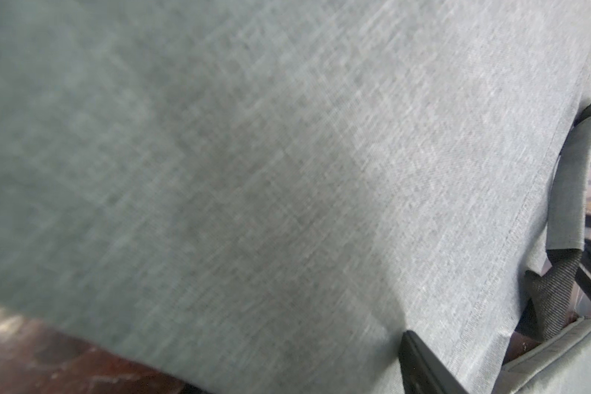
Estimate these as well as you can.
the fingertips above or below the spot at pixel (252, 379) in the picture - Above
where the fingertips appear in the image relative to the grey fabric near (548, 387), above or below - Above
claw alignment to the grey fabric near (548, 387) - Right by 21 cm, then down by 16 cm
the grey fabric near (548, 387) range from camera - 23 cm
